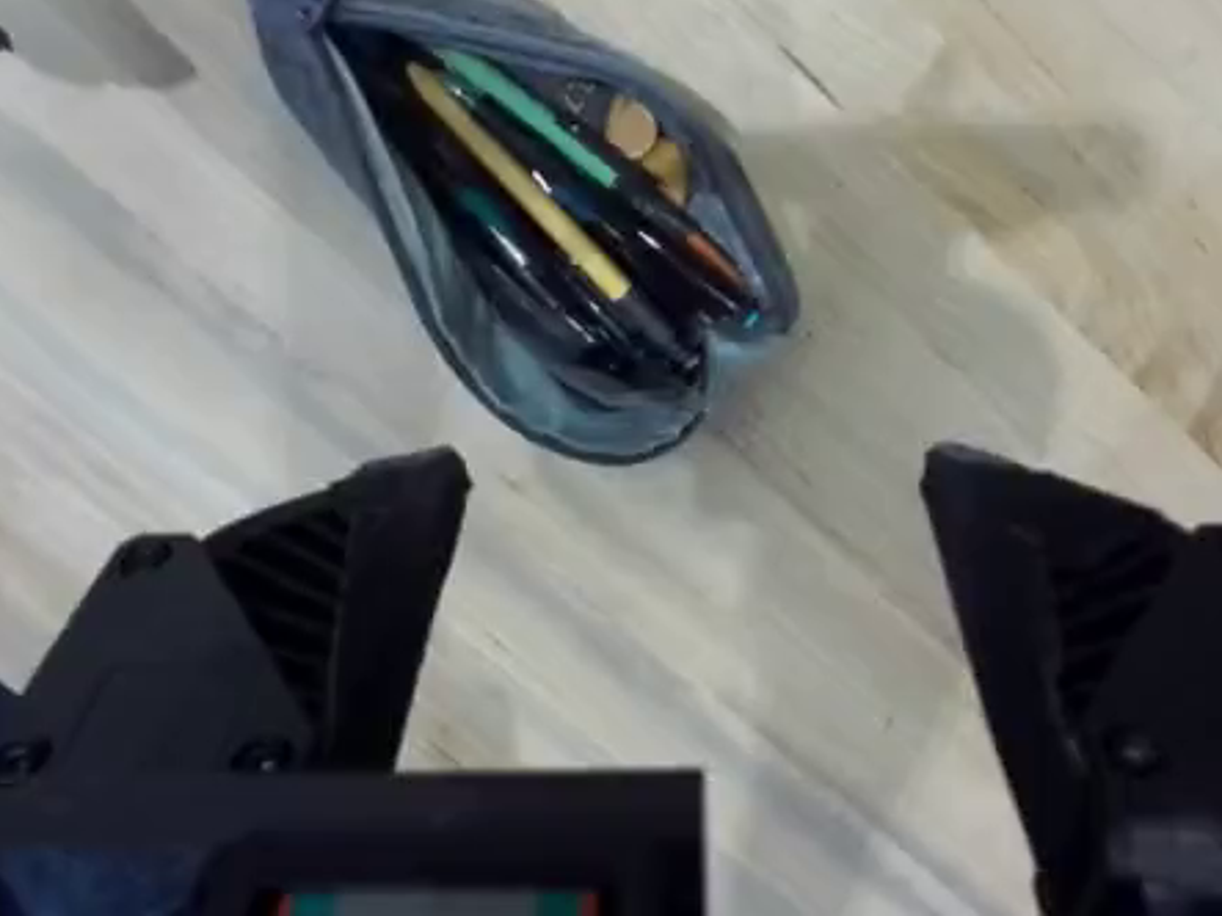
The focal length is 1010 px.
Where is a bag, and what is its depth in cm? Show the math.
Pixel: (346, 75)
Endpoints: (388, 239), (657, 70)
Size in the image = √((657 − 388)² + (239 − 70)²) = 318 px
Actual size ≈ 10.3 cm
Depth = focal length × actual size ÷ size in the image = 1010 × 10.3 ÷ 318 = 32.7 cm
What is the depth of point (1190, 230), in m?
0.40
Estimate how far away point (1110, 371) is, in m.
0.42
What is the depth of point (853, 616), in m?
0.45
